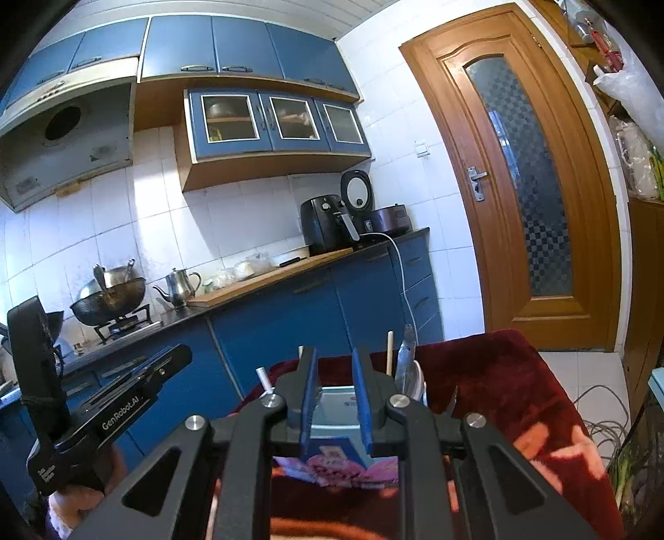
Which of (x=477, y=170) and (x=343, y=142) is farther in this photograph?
(x=343, y=142)

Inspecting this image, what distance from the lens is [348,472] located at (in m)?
0.21

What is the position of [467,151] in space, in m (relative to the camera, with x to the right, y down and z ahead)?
(0.688, -0.696, 1.025)

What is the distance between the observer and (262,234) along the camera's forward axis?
129.8 centimetres

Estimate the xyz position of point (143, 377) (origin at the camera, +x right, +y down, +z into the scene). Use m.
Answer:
(-0.119, 0.056, 0.120)

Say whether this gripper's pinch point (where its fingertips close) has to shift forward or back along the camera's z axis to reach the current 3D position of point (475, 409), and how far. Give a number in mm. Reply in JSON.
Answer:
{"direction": "forward", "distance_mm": 151}

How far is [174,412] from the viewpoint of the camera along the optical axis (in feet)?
1.78

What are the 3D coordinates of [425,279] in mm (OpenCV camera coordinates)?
(524, -49, 1380)

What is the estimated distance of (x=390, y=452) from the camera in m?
0.07

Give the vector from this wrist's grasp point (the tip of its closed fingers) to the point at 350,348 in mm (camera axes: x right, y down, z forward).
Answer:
(67, 200, 852)

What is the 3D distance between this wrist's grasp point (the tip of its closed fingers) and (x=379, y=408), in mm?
56

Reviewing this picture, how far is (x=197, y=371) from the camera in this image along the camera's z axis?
23.93 inches

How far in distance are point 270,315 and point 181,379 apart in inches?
13.20

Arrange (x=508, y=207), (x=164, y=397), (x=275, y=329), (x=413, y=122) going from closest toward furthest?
(x=164, y=397) < (x=275, y=329) < (x=508, y=207) < (x=413, y=122)

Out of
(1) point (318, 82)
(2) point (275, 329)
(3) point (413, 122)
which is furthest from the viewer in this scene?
(3) point (413, 122)

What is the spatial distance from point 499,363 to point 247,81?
1.38 m

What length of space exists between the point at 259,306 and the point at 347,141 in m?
1.13

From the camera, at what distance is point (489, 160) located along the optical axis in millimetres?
964

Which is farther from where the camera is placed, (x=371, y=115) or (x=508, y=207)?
(x=371, y=115)

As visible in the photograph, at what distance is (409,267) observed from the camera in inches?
50.30

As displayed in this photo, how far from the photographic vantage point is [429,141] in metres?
1.17

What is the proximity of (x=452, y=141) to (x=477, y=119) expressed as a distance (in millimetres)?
196

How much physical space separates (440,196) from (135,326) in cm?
152.9

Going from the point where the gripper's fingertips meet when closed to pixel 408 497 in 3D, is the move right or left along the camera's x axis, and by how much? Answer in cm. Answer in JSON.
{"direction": "right", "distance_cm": 1.7}

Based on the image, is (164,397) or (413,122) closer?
(164,397)

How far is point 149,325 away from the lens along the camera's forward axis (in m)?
0.56

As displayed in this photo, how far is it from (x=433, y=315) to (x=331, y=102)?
1439 millimetres
